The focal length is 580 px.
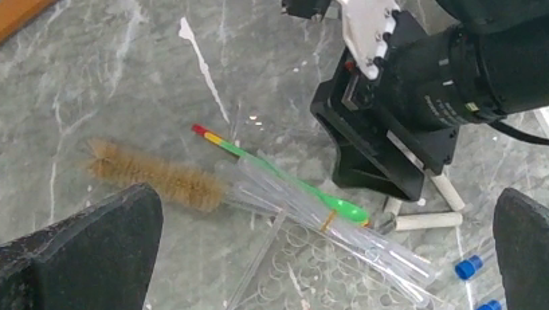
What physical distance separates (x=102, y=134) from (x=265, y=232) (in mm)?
132

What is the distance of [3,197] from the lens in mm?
390

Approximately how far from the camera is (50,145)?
0.41 m

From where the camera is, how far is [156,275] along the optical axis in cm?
38.6

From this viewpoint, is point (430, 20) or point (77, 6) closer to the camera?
point (77, 6)

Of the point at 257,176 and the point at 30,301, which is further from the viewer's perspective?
the point at 257,176

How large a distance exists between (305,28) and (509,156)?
205mm

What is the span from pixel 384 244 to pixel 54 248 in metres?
0.34

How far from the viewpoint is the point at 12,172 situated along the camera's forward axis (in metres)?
0.40

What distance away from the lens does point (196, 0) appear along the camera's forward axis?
1.575 ft

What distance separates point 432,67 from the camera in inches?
12.15

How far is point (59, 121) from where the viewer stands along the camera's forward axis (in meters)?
0.42

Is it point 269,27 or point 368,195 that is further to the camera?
point 269,27

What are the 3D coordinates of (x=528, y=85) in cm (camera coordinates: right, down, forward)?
(12.7, -3.5, 27.6)

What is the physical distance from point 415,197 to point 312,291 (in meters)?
0.10

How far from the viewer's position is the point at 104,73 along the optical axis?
1.438 feet

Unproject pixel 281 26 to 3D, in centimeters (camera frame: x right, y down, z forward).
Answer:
(0.7, -10.8, 48.6)

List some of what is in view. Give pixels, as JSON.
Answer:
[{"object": "clear plastic tube rack", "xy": [345, 307]}]
